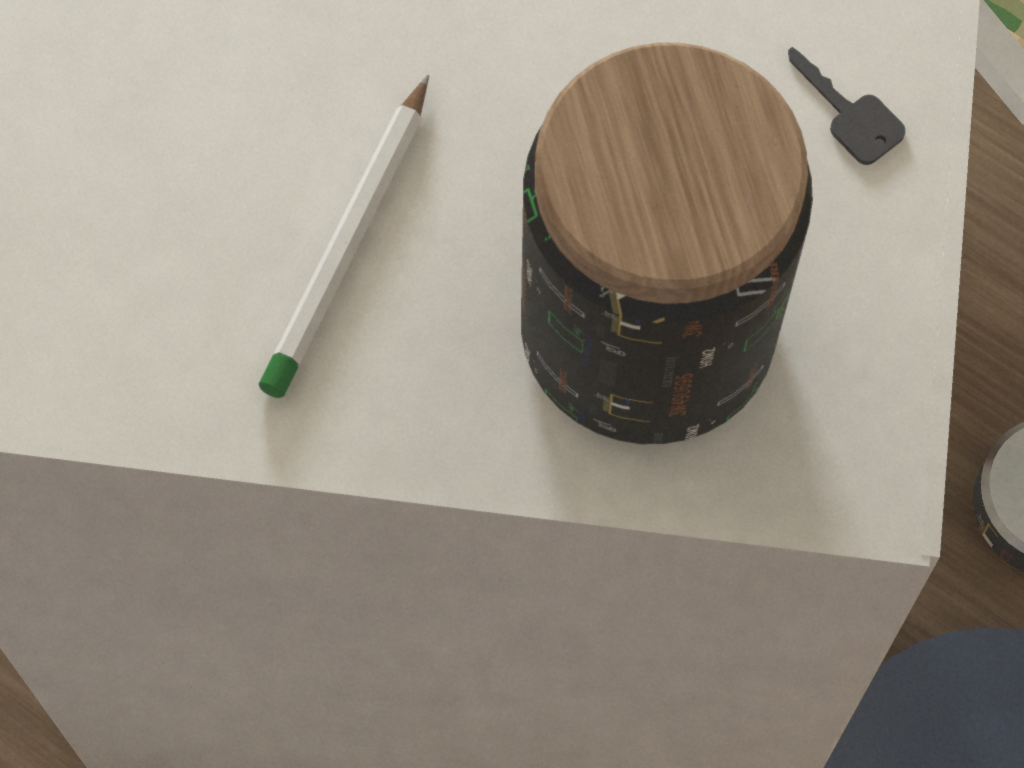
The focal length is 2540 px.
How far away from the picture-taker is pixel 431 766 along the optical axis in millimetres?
1244

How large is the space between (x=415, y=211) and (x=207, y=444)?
111mm

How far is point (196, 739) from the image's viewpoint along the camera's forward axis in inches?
49.42

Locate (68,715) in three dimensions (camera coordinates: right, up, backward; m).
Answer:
(-0.217, -0.162, -1.241)

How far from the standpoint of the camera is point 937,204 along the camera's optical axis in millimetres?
893

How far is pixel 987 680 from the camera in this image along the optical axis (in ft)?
4.508

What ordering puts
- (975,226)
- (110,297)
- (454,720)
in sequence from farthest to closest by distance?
(975,226) → (454,720) → (110,297)

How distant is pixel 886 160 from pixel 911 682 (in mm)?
536

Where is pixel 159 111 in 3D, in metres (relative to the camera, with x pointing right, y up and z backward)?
(-0.126, 0.097, -0.905)

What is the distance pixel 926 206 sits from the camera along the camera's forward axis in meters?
0.892

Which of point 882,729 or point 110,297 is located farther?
point 882,729

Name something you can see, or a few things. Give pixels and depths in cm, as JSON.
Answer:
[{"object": "pencil", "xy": [343, 245], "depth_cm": 87.6}, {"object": "jar", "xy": [661, 240], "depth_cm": 74.1}]

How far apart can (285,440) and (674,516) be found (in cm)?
13.4

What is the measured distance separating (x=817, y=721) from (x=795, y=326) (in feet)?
0.811

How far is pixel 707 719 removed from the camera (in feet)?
3.552

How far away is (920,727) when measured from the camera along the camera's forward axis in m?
1.369

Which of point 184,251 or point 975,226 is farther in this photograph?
point 975,226

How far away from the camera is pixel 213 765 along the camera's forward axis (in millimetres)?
1310
